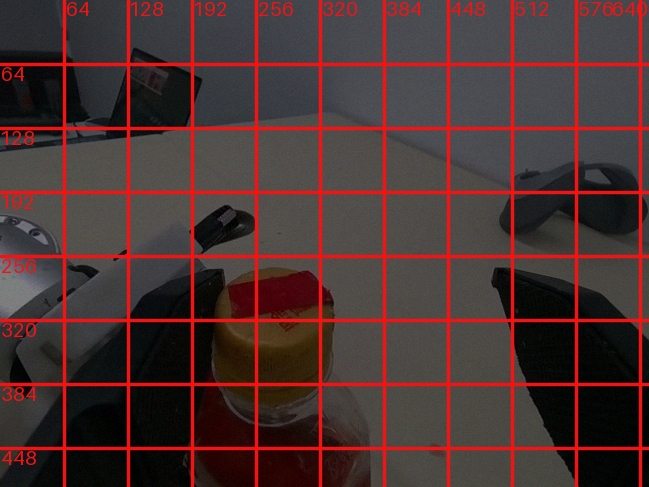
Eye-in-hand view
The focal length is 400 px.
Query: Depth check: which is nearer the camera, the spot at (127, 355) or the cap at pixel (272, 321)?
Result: the spot at (127, 355)
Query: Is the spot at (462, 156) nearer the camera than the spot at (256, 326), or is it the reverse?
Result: the spot at (256, 326)
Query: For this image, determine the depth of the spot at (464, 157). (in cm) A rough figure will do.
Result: 71 cm
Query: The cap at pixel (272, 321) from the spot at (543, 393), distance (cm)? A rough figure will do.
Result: 6 cm
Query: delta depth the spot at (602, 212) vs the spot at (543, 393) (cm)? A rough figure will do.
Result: 43 cm
